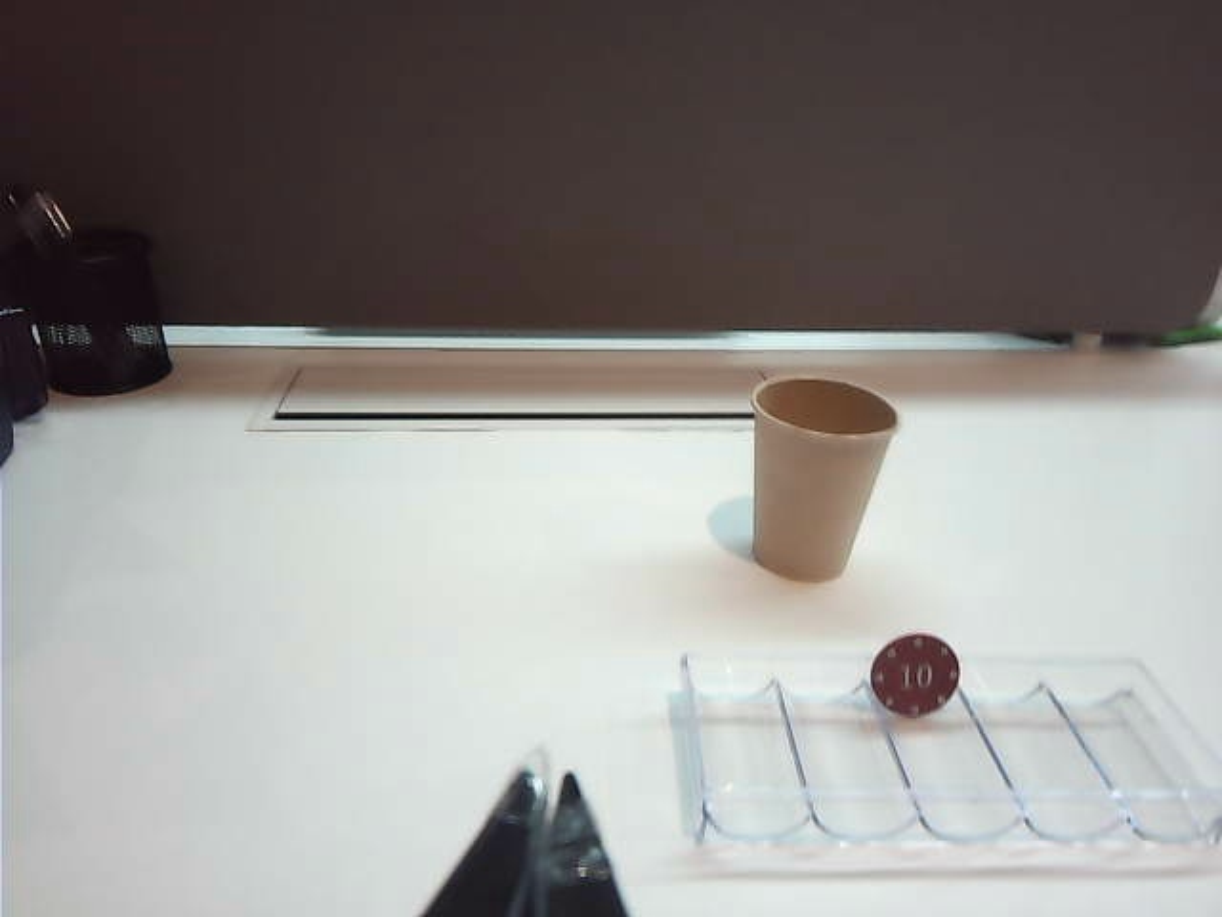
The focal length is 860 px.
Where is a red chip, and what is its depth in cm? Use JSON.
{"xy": [913, 673], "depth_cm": 36.7}
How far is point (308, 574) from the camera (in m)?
0.45
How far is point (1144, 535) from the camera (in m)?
0.52
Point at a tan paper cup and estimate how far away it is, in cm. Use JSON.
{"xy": [846, 444], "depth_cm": 42.1}
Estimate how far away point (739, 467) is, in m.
0.58
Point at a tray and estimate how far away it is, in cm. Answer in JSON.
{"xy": [1062, 753], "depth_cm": 36.1}
